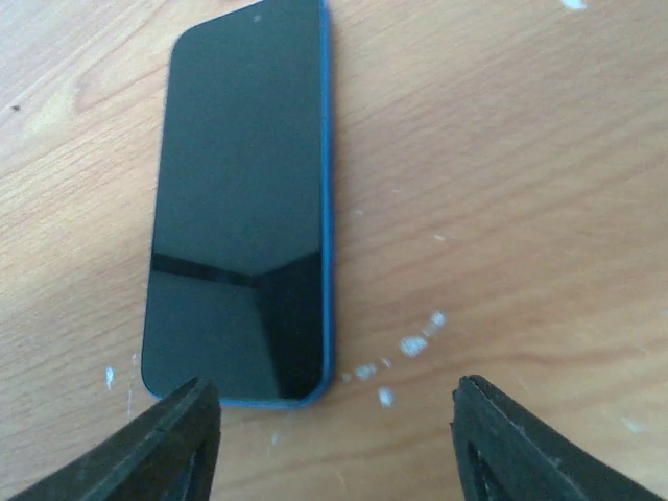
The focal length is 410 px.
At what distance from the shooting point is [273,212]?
13.3 cm

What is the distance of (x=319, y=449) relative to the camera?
119 mm

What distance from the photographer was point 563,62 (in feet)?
0.391

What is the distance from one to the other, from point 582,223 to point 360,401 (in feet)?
0.255

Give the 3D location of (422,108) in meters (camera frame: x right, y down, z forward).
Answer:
(0.030, -0.047, 0.133)

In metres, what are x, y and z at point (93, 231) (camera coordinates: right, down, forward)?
(-0.103, -0.009, 0.176)

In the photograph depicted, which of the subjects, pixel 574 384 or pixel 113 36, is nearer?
pixel 574 384

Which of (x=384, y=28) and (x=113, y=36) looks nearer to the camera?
(x=384, y=28)

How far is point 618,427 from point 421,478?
0.049 m

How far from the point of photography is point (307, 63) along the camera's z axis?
14.1 cm

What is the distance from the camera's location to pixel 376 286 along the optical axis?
12.4 cm

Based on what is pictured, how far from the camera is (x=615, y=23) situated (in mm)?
117

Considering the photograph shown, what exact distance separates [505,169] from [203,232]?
0.100 m

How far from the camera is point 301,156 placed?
0.134 metres

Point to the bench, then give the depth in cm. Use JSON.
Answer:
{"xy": [522, 188], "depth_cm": 11.5}

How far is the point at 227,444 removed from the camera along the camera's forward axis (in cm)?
13.0

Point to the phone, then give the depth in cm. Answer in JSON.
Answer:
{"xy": [242, 198], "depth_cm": 13.9}

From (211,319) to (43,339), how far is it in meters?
0.093

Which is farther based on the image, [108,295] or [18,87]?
[18,87]
